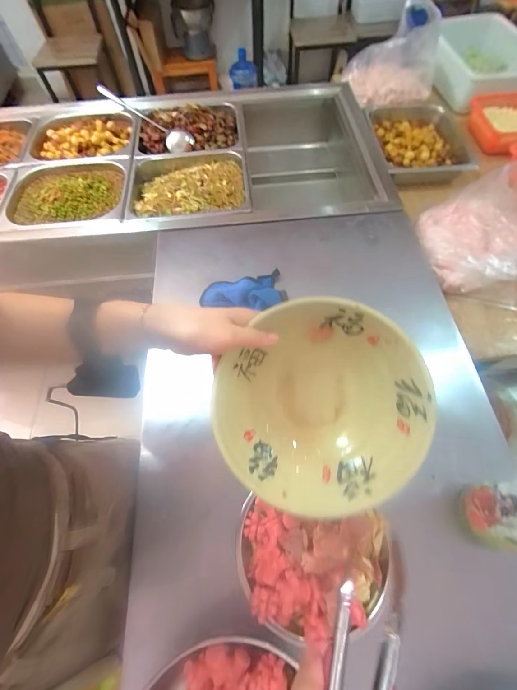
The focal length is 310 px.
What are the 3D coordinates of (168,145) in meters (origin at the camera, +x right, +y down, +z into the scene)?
(-0.264, -0.582, 0.893)

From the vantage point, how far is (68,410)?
558 mm

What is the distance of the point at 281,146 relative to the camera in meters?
1.14

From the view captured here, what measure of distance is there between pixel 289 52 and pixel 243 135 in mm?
1605

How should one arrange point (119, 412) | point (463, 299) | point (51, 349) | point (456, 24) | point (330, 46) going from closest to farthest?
point (51, 349)
point (119, 412)
point (463, 299)
point (456, 24)
point (330, 46)

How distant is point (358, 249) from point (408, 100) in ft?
2.28

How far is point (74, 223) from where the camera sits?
30.52 inches

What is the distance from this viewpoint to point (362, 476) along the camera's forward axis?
0.34m

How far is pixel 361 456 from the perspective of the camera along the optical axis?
352 millimetres

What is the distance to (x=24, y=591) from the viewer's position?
0.969ft

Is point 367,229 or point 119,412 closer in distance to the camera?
point 119,412

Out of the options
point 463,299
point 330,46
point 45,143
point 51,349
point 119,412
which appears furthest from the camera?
point 330,46

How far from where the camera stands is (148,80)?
215.8cm

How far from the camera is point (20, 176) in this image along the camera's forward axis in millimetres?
851

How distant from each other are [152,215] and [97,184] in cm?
20.5

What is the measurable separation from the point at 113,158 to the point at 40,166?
0.676ft

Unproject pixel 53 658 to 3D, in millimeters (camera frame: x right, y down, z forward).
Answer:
(-223, 341, 334)

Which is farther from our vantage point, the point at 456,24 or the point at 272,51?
the point at 272,51

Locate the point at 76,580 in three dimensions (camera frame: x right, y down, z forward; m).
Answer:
(-0.203, 0.262, 0.341)

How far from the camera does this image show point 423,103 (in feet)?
3.28

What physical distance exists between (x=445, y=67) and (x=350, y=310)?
111.8cm

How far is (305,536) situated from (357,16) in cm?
292.2

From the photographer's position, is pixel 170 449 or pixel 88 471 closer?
pixel 88 471
